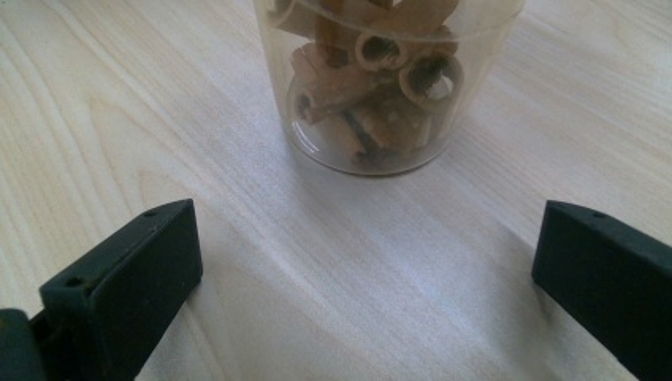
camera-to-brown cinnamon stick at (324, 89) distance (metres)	0.086
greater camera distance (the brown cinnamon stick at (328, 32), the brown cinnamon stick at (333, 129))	brown cinnamon stick at (333, 129)
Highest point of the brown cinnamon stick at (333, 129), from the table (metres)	0.021
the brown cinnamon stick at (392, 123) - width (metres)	0.015
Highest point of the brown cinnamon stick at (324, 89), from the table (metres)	0.039
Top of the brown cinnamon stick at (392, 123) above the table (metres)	0.030
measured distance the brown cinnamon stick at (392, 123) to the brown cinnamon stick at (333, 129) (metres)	0.017
